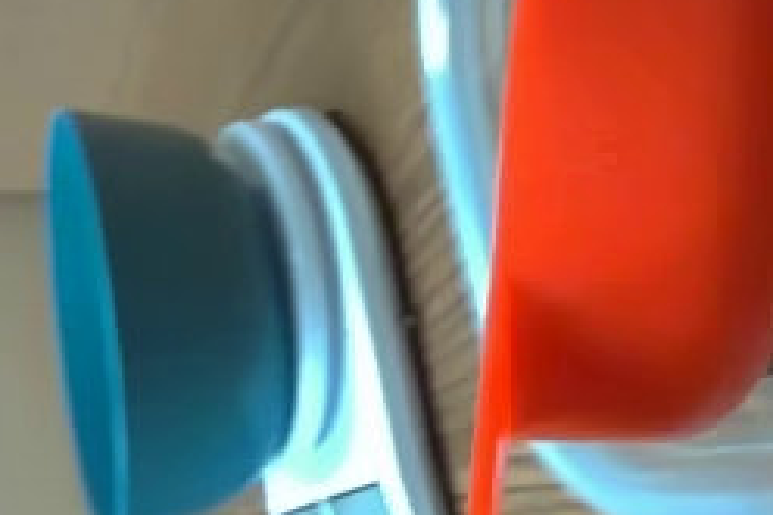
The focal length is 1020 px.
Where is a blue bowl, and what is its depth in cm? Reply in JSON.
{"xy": [160, 229], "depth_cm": 32.7}
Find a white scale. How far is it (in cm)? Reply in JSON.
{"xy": [347, 482], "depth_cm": 37.6}
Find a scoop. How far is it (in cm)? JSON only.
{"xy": [659, 82], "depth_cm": 9.2}
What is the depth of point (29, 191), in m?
1.092
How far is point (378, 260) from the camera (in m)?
0.363
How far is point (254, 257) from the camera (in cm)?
34.7
